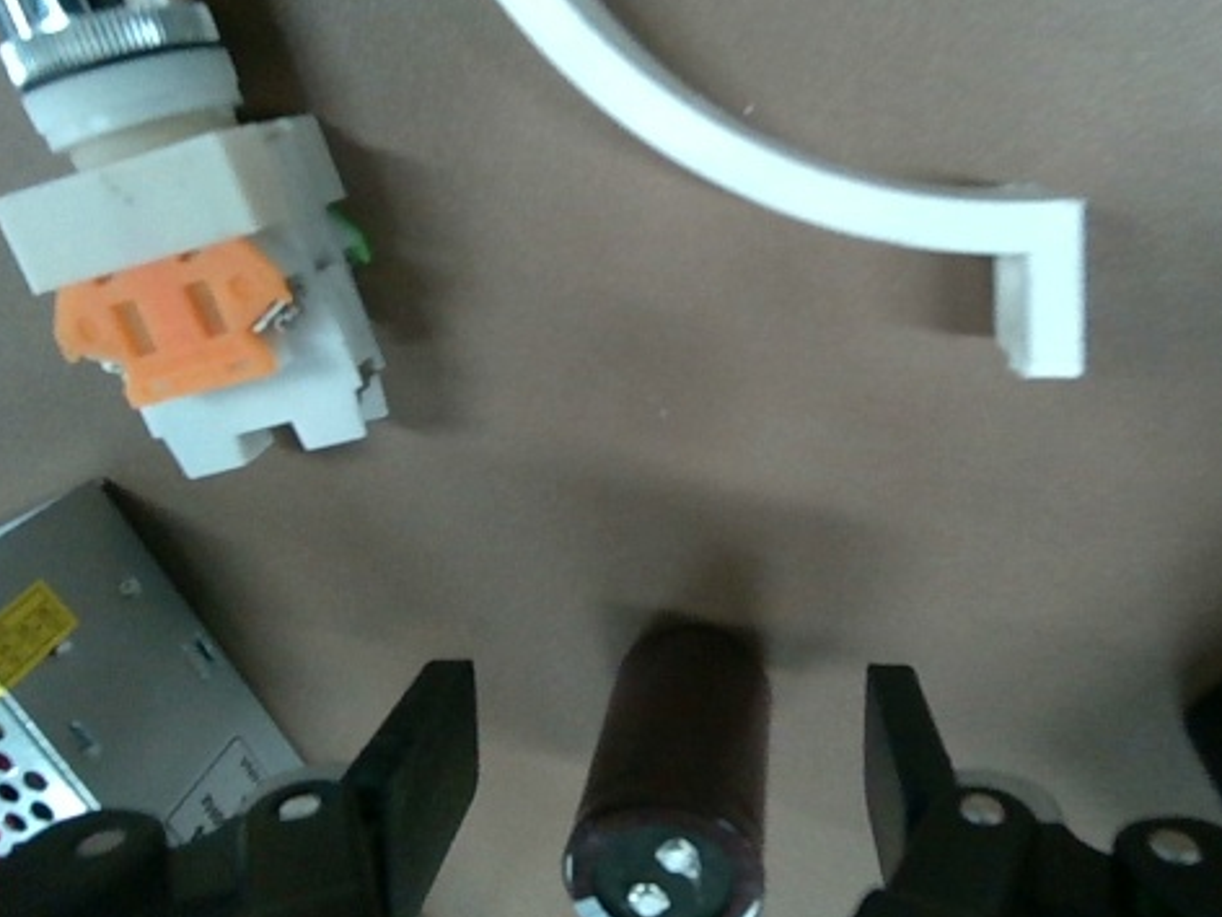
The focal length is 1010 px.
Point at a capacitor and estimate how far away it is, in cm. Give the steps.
Position in the image: (674, 791)
Edges: (586, 782), (764, 787)
Size in the image = √((764 − 586)² + (787 − 782)²) = 178 px
Real size ≈ 2.7 cm
Distance = focal length × real size ÷ size in the image = 1010 × 2.7 ÷ 178 = 15.3 cm
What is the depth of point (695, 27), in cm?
14.7
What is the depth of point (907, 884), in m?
0.094
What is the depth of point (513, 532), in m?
0.178
